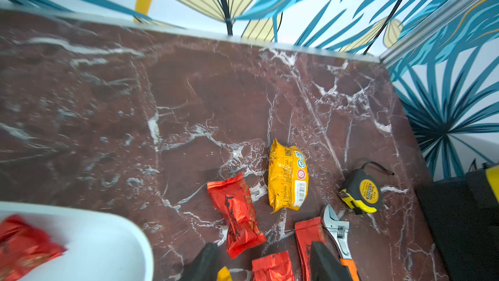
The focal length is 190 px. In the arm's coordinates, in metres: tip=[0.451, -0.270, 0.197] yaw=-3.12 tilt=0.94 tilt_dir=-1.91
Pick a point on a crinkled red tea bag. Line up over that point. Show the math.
Crinkled red tea bag: at (309, 228)
Spot straight below the gripper: (205, 234)
Offset right in the picture ≈ 0.158 m
Offset up in the picture ≈ 0.006 m
Picture right, in the arm's axes = (cos(yaw), sin(yaw)) = (cos(-3.12), sin(-3.12)) = (-1.000, -0.022)
Picture up, in the arm's axes = (-sin(yaw), cos(yaw)) = (0.022, -1.000)
Move = offset right · picture right + offset up · picture up = 0.158 · (-1.000, -0.022) + 0.006 · (0.022, -1.000) = (-0.158, -0.009) m
Target = tip + move = (0.451, -0.270) + (-0.158, -0.009) = (0.293, -0.279) m
Distance to move = √((-0.158)² + (-0.009)²) = 0.158 m
Lined up before moving (within 0.02 m)? 0.158 ≥ 0.02, so no
